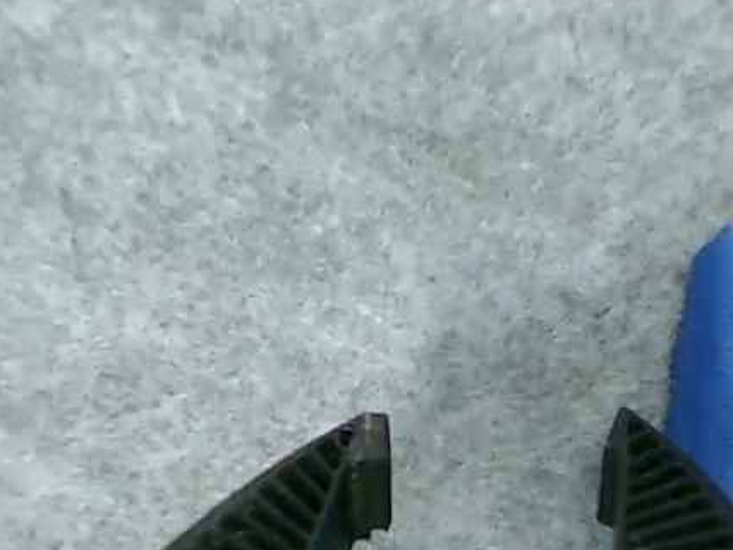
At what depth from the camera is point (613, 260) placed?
13.5 cm

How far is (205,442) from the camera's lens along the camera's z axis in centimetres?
14.7

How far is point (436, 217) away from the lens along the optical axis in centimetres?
13.6

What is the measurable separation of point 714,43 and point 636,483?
0.240 ft

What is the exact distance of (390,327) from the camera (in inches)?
5.52

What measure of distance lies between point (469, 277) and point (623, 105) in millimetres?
39

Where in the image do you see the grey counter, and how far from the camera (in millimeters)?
[316, 124], 135 millimeters

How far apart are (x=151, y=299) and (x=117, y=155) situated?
26 mm

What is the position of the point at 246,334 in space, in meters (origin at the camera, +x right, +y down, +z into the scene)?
(-0.022, 0.011, 0.142)

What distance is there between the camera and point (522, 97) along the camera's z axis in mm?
131

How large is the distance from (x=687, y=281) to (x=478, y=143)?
0.044 metres

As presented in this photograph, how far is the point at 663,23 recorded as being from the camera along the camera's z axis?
127 millimetres

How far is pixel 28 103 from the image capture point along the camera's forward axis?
0.452 ft

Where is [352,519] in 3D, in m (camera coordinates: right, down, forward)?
(-0.002, 0.036, 0.115)

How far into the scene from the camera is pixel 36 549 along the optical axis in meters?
0.152
